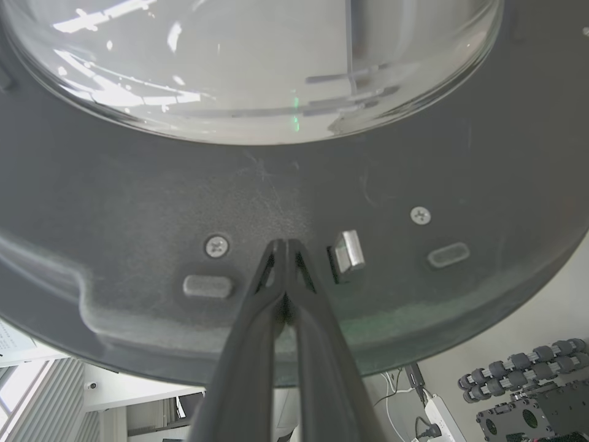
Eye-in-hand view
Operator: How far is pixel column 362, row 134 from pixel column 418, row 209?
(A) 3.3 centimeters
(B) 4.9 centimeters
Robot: B
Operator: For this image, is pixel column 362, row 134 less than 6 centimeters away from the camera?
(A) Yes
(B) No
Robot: B
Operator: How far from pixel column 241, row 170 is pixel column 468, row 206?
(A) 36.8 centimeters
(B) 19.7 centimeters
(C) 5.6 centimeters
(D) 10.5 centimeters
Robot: D
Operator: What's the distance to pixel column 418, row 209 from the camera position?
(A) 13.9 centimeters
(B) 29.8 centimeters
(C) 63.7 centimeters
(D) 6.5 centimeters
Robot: A
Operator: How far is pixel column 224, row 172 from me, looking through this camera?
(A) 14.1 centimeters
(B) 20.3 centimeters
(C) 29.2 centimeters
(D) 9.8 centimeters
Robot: A
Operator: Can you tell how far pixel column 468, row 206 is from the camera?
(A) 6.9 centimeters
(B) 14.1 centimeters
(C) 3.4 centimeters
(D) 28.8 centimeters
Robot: B
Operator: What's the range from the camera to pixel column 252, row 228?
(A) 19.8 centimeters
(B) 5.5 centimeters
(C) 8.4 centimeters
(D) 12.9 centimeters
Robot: D
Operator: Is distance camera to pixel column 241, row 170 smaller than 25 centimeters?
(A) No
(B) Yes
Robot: B
